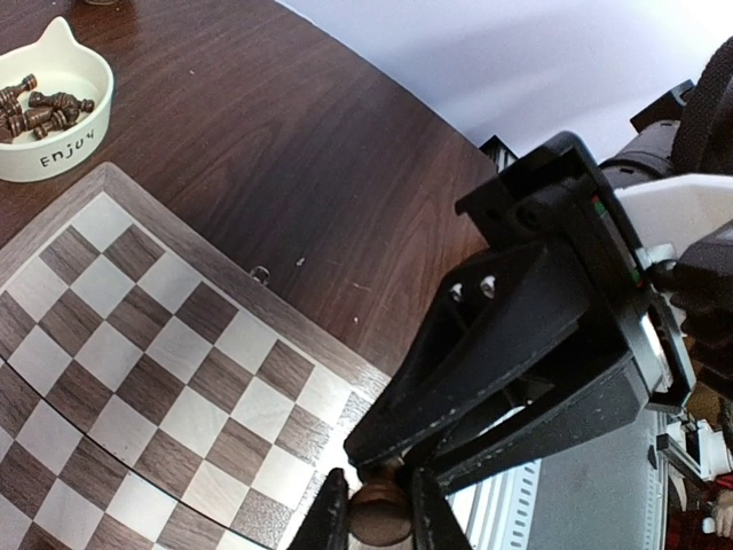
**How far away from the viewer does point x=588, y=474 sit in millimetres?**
392 millimetres.

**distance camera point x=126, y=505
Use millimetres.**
149 millimetres.

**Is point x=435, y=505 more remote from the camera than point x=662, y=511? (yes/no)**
No.

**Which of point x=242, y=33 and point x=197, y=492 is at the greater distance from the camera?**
Point x=242, y=33.

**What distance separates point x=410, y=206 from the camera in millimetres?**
407 millimetres.

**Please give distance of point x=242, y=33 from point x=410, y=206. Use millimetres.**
301 millimetres.

